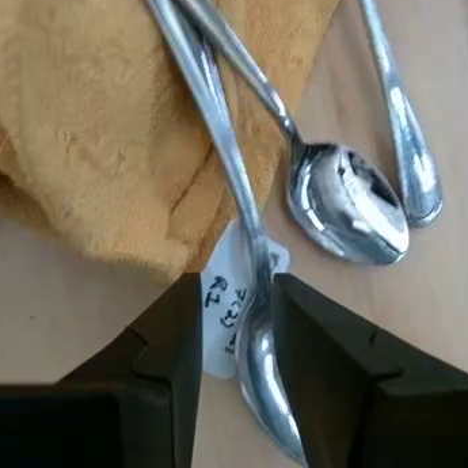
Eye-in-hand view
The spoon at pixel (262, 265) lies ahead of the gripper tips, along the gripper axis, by 38 mm.
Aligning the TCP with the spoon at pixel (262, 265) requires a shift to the right.
